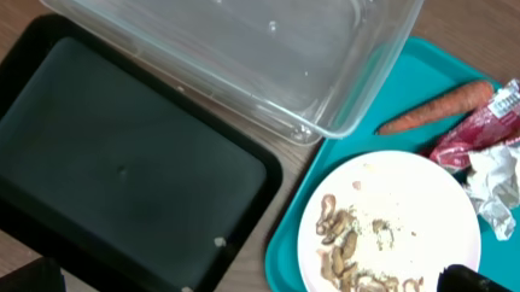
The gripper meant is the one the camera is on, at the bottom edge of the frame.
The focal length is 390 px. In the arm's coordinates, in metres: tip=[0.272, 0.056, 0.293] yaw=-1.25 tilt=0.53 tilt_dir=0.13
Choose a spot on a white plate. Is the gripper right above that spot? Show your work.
White plate: pixel (410, 188)
Spot straight below the gripper: (217, 193)
Error right in the image ≈ 0.196 m
Error up in the image ≈ 0.007 m
Image right, in the arm's axes = (cos(yaw), sin(yaw)) = (cos(-1.25), sin(-1.25)) = (0.315, -0.949)
Image up, in the arm's axes = (-sin(yaw), cos(yaw)) = (0.949, 0.315)
Move = error right × image right + error up × image up = 0.196 × (0.315, -0.949) + 0.007 × (0.949, 0.315) = (0.068, -0.184) m
New position = tip + move = (0.272, 0.056) + (0.068, -0.184) = (0.340, -0.128) m
Distance to move = √(0.068² + (-0.184)²) = 0.196 m
Lined up (within 0.02 m)? 0.196 ≥ 0.02, so no
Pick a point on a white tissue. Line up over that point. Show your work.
White tissue: pixel (512, 180)
Spot straight below the gripper: (217, 193)
Error right in the image ≈ 0.285 m
Error up in the image ≈ 0.016 m
Image right, in the arm's axes = (cos(yaw), sin(yaw)) = (cos(-1.25), sin(-1.25)) = (0.315, -0.949)
Image up, in the arm's axes = (-sin(yaw), cos(yaw)) = (0.949, 0.315)
Move = error right × image right + error up × image up = 0.285 × (0.315, -0.949) + 0.016 × (0.949, 0.315) = (0.105, -0.265) m
New position = tip + move = (0.272, 0.056) + (0.105, -0.265) = (0.377, -0.209) m
Distance to move = √(0.105² + (-0.265)²) = 0.285 m
Lined up already (within 0.02 m)? 0.285 ≥ 0.02, so no
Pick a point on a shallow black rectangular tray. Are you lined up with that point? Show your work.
Shallow black rectangular tray: pixel (83, 157)
Spot straight below the gripper: (217, 193)
Error right in the image ≈ -0.131 m
Error up in the image ≈ 0.035 m
Image right, in the arm's axes = (cos(yaw), sin(yaw)) = (cos(-1.25), sin(-1.25)) = (0.315, -0.949)
Image up, in the arm's axes = (-sin(yaw), cos(yaw)) = (0.949, 0.315)
Move = error right × image right + error up × image up = -0.131 × (0.315, -0.949) + 0.035 × (0.949, 0.315) = (-0.008, 0.135) m
New position = tip + move = (0.272, 0.056) + (-0.008, 0.135) = (0.264, 0.191) m
Distance to move = √((-0.008)² + 0.135²) = 0.135 m
Lined up (within 0.02 m)? 0.135 ≥ 0.02, so no
